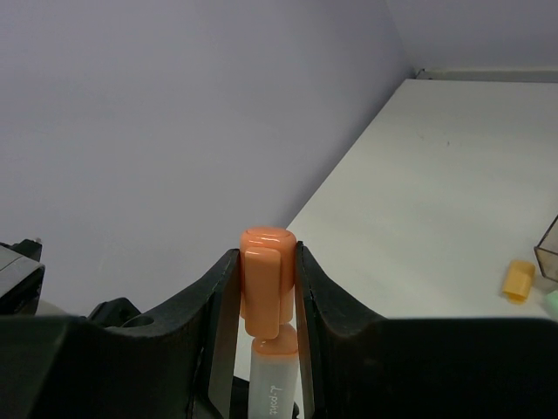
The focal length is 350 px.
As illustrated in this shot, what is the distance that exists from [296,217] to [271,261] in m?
0.522

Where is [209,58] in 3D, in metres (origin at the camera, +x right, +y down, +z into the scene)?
(-0.105, -0.227, 0.509)

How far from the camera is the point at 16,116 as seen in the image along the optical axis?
0.413m

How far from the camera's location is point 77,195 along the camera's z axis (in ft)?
1.559

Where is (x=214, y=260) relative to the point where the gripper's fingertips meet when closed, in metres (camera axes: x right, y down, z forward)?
(-0.114, 0.069, 0.476)

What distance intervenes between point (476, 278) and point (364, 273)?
0.477 ft

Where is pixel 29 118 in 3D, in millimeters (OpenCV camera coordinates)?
(-310, -116, 420)

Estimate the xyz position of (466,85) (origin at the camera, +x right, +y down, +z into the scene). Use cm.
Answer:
(32.1, -22.0, 59.2)

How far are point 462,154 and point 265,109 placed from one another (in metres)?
0.318

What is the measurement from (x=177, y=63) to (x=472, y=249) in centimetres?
46.7

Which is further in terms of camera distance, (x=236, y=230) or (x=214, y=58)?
(x=236, y=230)

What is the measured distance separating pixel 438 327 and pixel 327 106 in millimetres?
651

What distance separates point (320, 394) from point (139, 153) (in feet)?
1.639

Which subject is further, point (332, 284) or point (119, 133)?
point (119, 133)

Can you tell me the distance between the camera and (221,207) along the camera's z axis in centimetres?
59.9

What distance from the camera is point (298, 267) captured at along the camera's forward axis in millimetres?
120

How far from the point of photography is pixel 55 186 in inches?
18.04

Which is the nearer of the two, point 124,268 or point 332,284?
point 332,284

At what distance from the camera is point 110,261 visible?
528 mm

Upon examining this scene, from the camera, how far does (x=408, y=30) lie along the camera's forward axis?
2.144 ft

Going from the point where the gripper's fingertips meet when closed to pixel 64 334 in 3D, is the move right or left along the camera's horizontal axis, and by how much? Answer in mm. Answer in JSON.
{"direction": "left", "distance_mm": 16}

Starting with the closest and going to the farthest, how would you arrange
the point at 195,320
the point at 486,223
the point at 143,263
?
the point at 195,320, the point at 486,223, the point at 143,263

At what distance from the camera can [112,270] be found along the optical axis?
53.5 centimetres

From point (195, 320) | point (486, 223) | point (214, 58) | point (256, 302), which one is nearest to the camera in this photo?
point (195, 320)

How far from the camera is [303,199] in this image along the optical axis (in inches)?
26.99

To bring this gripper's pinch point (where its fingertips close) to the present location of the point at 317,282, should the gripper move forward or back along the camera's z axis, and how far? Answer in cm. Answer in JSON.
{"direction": "back", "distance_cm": 4.6}

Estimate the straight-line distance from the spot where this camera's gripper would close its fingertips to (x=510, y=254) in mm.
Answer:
364
